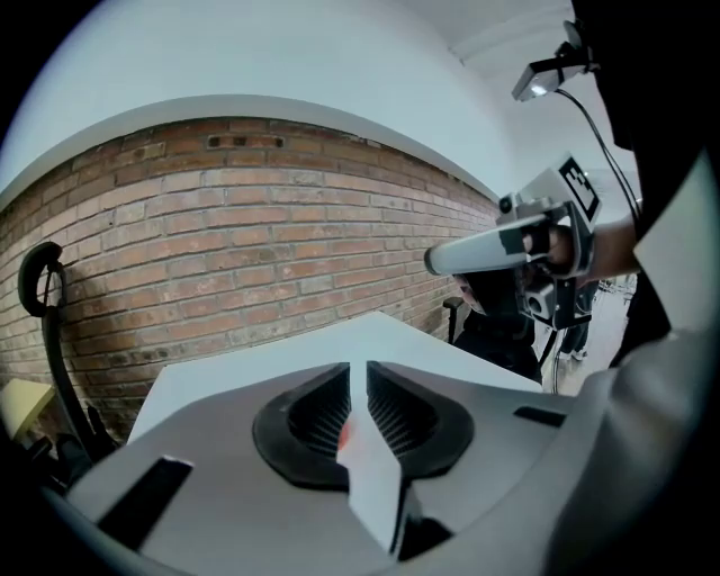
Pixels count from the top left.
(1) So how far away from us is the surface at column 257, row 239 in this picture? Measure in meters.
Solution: 0.413 m
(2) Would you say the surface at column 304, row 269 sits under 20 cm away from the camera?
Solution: no
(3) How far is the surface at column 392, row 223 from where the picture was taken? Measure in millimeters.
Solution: 659 mm
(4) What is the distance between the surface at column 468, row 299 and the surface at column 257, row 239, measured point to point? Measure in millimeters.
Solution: 491 mm
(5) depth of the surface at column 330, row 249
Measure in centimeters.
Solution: 53.7 cm
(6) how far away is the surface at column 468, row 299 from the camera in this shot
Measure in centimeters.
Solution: 17.0 cm
